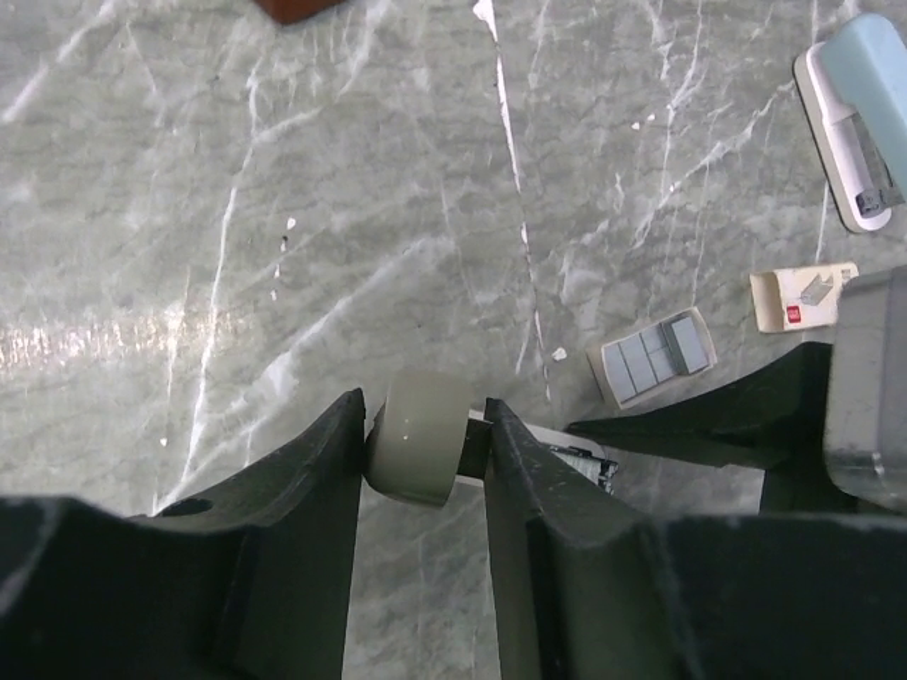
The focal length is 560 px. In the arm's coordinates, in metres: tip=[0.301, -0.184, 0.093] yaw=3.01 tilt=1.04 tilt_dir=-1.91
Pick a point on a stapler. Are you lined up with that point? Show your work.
Stapler: pixel (868, 85)
Spot straight below the gripper: (429, 409)
Error right in the image ≈ 0.236 m
Error up in the image ≈ 0.163 m
Image right, in the arm's axes = (cos(yaw), sin(yaw)) = (cos(3.01), sin(3.01)) = (-0.991, 0.131)
Image up, in the arm's axes = (-sin(yaw), cos(yaw)) = (-0.131, -0.991)
Move = error right × image right + error up × image up = 0.236 × (-0.991, 0.131) + 0.163 × (-0.131, -0.991) = (-0.255, -0.131) m
Target = tip + move = (0.301, -0.184) + (-0.255, -0.131) = (0.046, -0.315) m
Distance to move = √((-0.255)² + (-0.131)²) = 0.287 m
Lined up (within 0.02 m)? 0.287 ≥ 0.02, so no
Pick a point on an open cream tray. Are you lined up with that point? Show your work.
Open cream tray: pixel (652, 356)
Spot straight below the gripper: (429, 409)
Error right in the image ≈ 0.128 m
Error up in the image ≈ 0.026 m
Image right, in the arm's axes = (cos(yaw), sin(yaw)) = (cos(3.01), sin(3.01)) = (-0.991, 0.131)
Image up, in the arm's axes = (-sin(yaw), cos(yaw)) = (-0.131, -0.991)
Move = error right × image right + error up × image up = 0.128 × (-0.991, 0.131) + 0.026 × (-0.131, -0.991) = (-0.130, -0.009) m
Target = tip + move = (0.301, -0.184) + (-0.130, -0.009) = (0.171, -0.193) m
Distance to move = √((-0.130)² + (-0.009)²) = 0.130 m
Lined up (within 0.02 m)? 0.130 ≥ 0.02, so no
